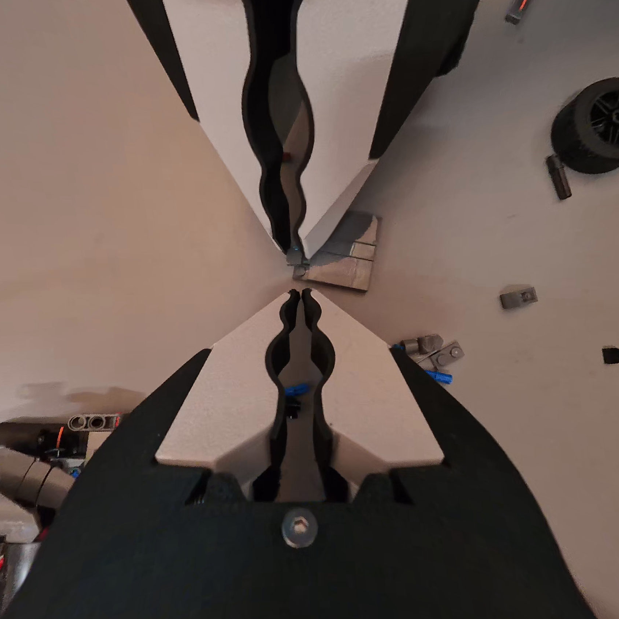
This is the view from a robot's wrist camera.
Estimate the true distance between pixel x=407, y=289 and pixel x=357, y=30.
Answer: approx. 0.111 metres
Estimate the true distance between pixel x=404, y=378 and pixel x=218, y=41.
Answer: approx. 0.106 metres
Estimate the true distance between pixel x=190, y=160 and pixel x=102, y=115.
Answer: approx. 0.057 metres
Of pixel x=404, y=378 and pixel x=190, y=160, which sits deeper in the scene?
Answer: pixel x=190, y=160
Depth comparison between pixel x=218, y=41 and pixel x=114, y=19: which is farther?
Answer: pixel x=114, y=19
